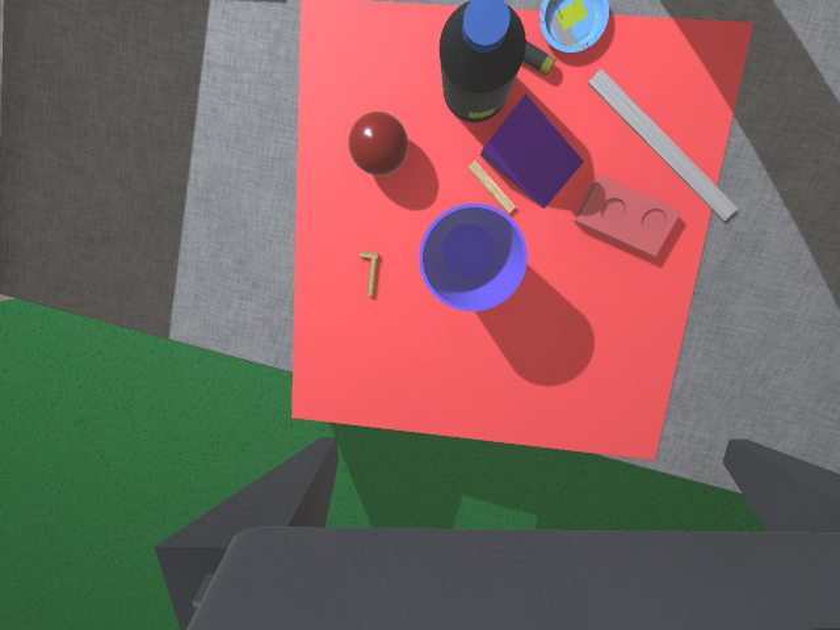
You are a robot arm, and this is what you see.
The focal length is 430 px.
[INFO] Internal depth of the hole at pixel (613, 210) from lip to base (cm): 0.4
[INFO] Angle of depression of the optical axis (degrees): 77
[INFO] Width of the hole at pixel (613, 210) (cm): 2.4
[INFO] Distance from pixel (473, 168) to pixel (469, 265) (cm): 9.7
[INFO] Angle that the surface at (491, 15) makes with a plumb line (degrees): 90
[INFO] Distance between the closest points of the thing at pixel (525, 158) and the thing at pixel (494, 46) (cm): 1.1
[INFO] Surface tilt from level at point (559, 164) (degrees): 25
